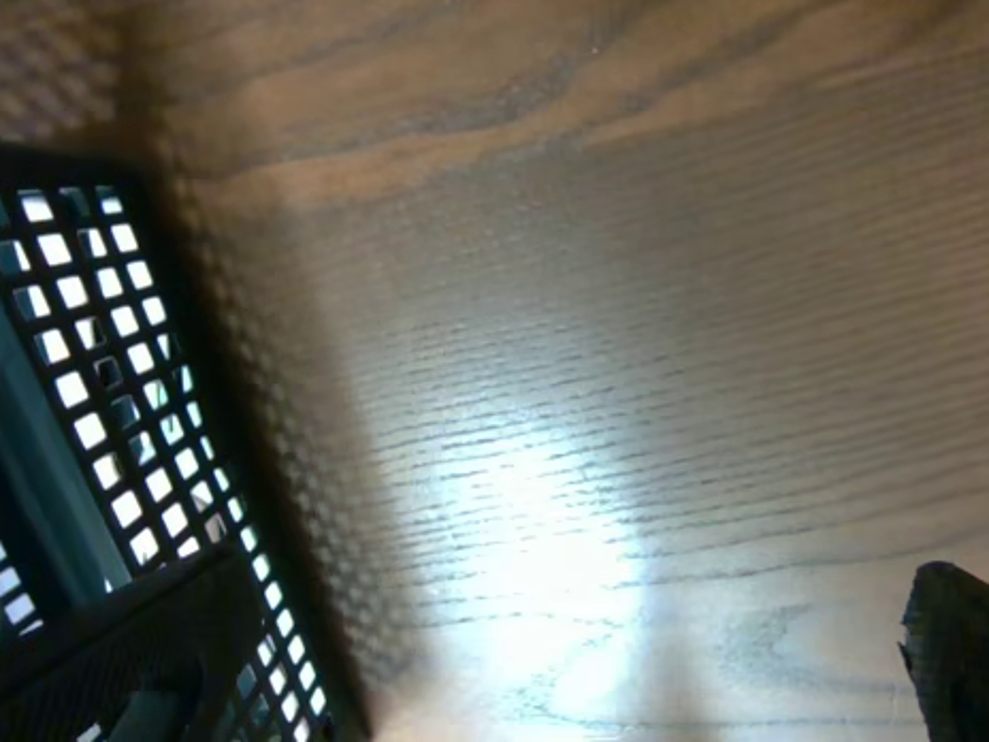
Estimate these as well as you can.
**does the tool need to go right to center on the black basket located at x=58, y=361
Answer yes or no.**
no

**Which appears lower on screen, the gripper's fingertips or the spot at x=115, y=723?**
the spot at x=115, y=723

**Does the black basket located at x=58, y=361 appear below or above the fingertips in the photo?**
above

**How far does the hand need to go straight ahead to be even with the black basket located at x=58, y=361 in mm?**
92 mm

